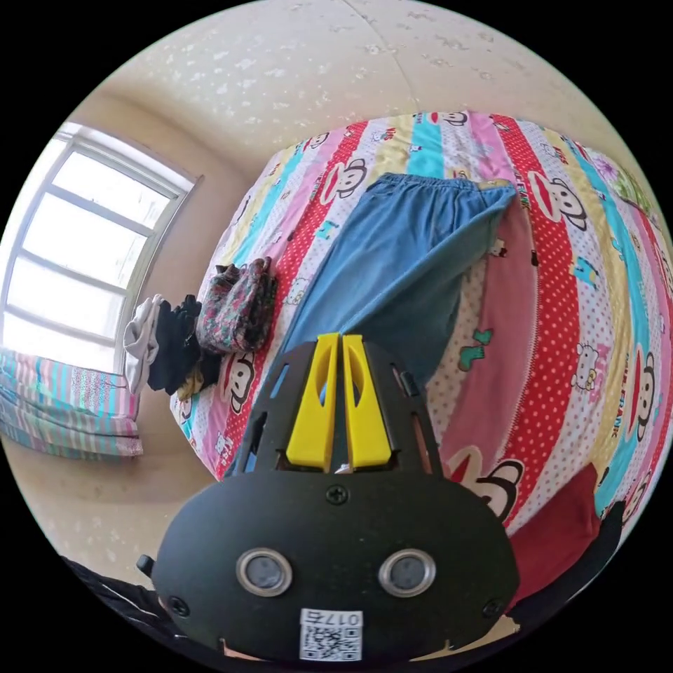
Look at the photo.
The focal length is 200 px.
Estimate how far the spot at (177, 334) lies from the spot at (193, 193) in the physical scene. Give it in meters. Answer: Roughly 0.97 meters in a straight line.
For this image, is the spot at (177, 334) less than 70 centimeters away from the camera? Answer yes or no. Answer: yes
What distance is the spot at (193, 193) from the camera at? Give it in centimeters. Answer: It's roughly 74 centimeters from the lens.
